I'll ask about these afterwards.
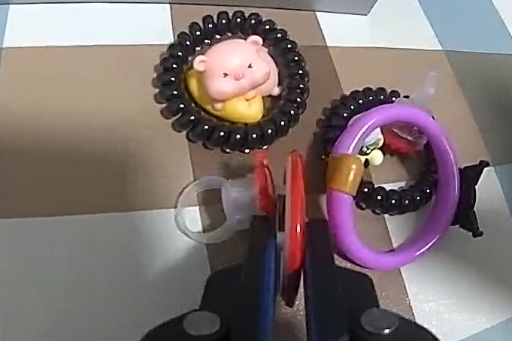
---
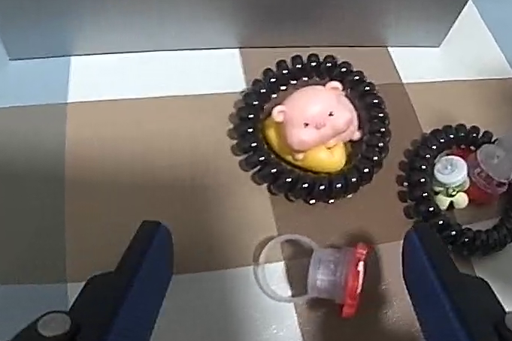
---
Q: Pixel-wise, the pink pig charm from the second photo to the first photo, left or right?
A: left
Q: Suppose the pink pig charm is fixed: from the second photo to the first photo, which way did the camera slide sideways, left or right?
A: right
